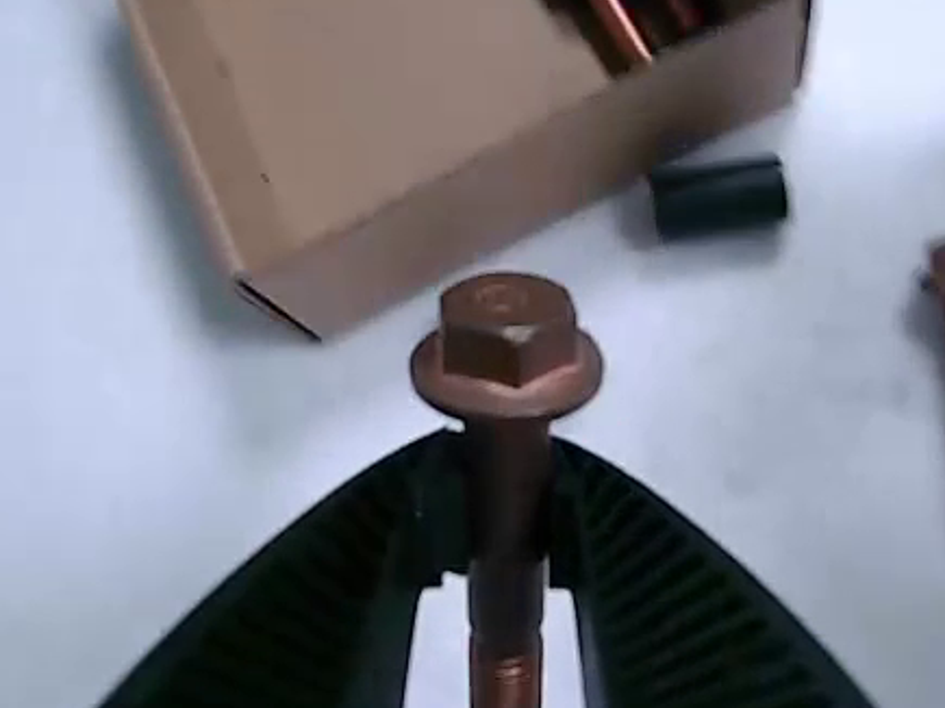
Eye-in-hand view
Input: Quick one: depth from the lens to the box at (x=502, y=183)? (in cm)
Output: 26.1 centimeters
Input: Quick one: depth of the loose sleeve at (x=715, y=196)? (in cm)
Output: 26.4 centimeters
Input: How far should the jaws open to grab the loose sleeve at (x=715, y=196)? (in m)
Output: 0.019 meters
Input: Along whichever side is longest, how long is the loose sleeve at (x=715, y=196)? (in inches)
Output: 1.4 inches
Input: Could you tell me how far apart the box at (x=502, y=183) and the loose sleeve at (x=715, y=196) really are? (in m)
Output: 0.057 meters
